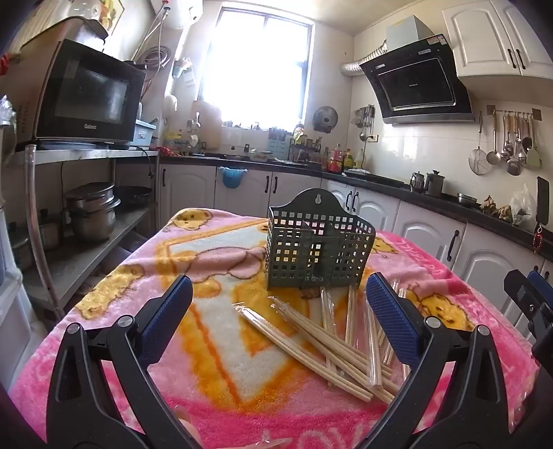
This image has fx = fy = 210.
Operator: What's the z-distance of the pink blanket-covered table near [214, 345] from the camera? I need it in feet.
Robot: 0.7
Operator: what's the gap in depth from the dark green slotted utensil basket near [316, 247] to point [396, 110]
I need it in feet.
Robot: 3.4
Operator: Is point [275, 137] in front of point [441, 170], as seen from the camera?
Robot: nope
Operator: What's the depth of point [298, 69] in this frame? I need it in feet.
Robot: 6.4
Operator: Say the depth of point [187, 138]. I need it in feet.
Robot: 5.3
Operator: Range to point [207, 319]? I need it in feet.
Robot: 0.8
